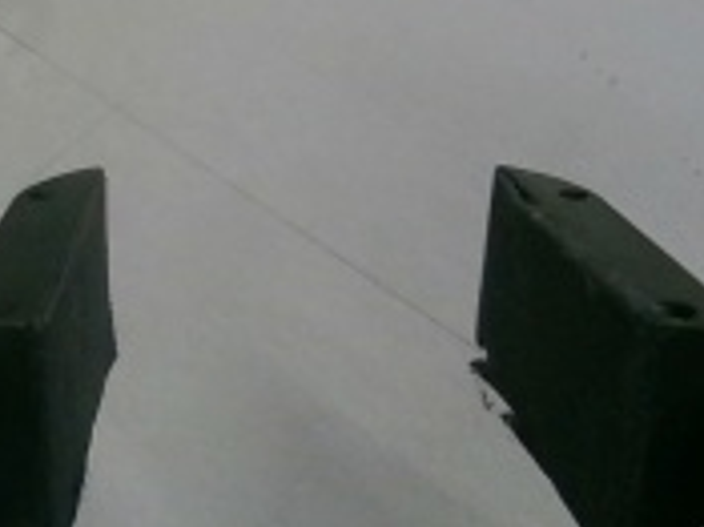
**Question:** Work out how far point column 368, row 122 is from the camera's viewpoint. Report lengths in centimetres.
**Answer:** around 18.9 centimetres

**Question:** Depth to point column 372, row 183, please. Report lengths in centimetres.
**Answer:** around 18.1 centimetres

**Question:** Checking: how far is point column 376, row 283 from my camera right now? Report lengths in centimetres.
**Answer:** around 16.9 centimetres

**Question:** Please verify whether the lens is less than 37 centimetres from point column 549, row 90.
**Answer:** yes

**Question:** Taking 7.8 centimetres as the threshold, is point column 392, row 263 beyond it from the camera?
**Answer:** yes

